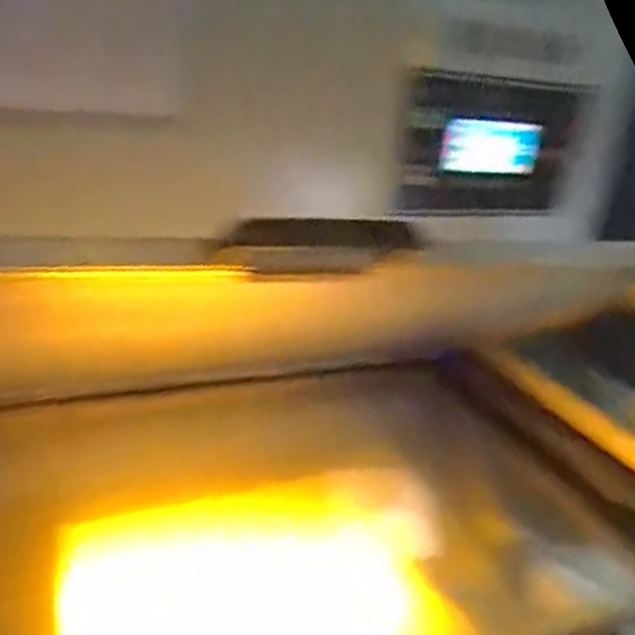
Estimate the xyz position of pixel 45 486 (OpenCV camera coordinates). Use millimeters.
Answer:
(-554, 343, 1315)

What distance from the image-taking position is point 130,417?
1.35m

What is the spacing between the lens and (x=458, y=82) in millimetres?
1104

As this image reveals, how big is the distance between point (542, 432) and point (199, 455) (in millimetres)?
775

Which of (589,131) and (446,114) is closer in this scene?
(446,114)

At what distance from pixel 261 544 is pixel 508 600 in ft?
1.62

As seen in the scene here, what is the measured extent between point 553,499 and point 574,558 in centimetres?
12.9

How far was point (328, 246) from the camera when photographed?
0.58m

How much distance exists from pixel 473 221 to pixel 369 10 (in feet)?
1.46

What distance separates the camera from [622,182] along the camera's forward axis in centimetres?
153.5

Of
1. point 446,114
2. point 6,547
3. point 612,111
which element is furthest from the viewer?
point 612,111

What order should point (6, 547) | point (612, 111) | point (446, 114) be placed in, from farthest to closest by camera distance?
point (612, 111), point (6, 547), point (446, 114)

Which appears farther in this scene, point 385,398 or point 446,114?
point 385,398

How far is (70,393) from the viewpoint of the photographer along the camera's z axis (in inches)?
51.17

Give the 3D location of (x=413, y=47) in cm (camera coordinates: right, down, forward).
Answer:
(20.3, -57.6, 137.4)

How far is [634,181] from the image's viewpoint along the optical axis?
1.54 metres

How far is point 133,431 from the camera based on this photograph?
1.36m

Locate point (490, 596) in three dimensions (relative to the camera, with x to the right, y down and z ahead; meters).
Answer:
(0.339, 0.547, 1.265)

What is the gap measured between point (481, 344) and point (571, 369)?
0.26 m

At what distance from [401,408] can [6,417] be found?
846mm

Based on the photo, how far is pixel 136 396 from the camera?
136.1cm

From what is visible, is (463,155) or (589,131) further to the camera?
(589,131)

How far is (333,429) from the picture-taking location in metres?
1.49
